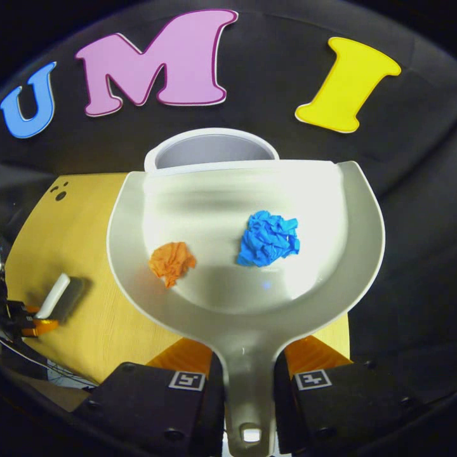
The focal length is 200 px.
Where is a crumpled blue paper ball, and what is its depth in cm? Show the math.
Location: (268, 238)
Edge pixels: (242, 235), (299, 249)
Size in pixels = sqrt((299 - 242)^2 + (249 - 235)^2) = 59 px
Real size ≈ 4.9 cm
Depth = focal length * real size / size in pixels = 200 * 4.9 / 59 = 16.6 cm
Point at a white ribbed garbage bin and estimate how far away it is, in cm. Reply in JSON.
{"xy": [210, 150], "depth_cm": 38.4}
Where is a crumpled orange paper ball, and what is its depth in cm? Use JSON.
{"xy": [171, 261], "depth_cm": 16.5}
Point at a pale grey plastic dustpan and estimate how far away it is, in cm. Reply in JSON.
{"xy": [347, 253], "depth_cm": 15.1}
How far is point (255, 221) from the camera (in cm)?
17.1
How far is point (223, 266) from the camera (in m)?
0.17
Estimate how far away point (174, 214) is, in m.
0.18
